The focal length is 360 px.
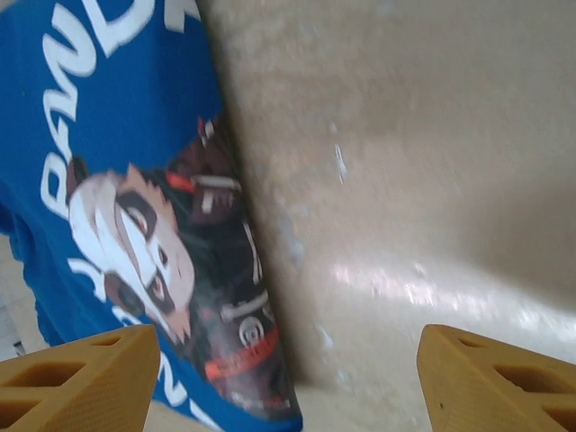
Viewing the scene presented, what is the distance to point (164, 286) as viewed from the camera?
147 millimetres

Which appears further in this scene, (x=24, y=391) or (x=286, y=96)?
(x=286, y=96)

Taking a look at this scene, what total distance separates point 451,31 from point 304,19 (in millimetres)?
45

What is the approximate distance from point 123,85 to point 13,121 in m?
0.091

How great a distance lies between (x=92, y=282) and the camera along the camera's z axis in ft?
0.611

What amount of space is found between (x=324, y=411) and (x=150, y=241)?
0.114 meters

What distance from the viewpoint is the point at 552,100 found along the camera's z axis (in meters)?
0.083

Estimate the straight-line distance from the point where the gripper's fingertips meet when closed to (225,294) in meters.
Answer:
0.050

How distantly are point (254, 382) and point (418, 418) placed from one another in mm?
66

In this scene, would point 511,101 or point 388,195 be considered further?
point 388,195

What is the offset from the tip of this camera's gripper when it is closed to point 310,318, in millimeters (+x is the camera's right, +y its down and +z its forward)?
(10, 11, 60)

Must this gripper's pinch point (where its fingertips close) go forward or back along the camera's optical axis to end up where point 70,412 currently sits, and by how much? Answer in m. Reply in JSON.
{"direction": "back", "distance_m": 0.035}

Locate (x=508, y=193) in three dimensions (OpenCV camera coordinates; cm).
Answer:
(6.0, -0.5, 9.4)

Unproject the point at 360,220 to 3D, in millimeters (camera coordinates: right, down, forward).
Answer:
(26, 2, 123)

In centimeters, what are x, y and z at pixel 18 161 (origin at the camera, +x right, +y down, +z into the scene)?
(-13.9, -2.7, 18.3)

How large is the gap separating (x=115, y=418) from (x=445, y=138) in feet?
0.346

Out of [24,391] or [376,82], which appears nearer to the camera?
[24,391]

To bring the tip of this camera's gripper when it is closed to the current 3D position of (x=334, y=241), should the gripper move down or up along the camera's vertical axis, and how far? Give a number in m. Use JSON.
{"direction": "up", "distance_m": 0.023}

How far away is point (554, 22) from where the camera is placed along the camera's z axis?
78mm

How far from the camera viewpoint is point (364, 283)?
13.1 centimetres

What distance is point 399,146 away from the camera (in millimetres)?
107

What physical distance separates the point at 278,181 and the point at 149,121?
0.169 ft

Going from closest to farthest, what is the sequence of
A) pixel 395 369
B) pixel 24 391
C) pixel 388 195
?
pixel 24 391
pixel 388 195
pixel 395 369

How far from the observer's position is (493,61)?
87 mm

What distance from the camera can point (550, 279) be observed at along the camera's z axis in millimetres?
95

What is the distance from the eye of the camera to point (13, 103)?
169 millimetres

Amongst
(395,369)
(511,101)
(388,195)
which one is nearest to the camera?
(511,101)
